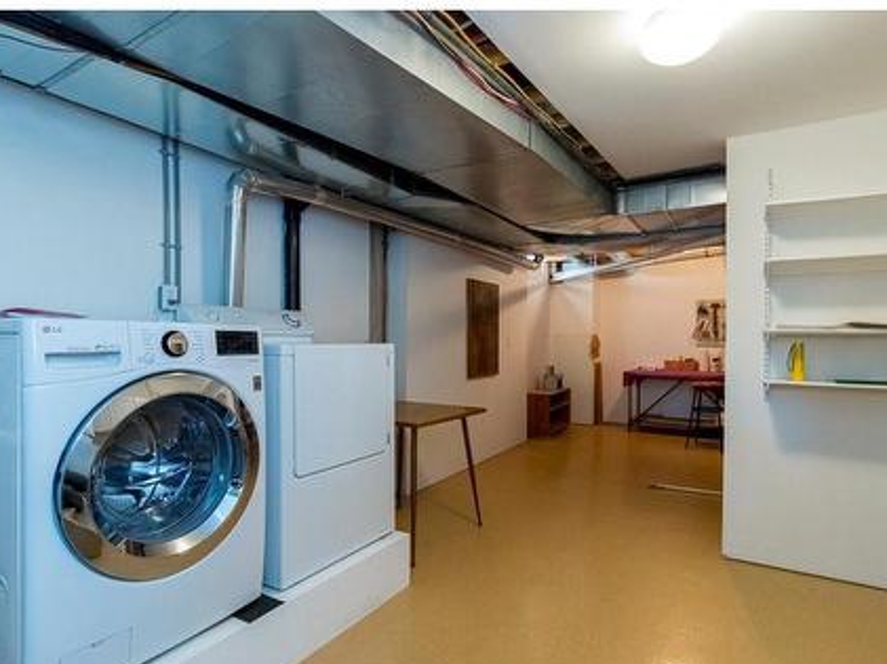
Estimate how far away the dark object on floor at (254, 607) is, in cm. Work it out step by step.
Edges: (232, 616), (282, 600)
Physical size ≈ 18.5 cm
Size in the image = √((282 - 232)² + (616 - 600)²) = 52 px
Focal length ≈ 510 px
Distance from the camera = focal length × physical size / size in the image = 510 × 18.5 / 52 = 181.4 cm
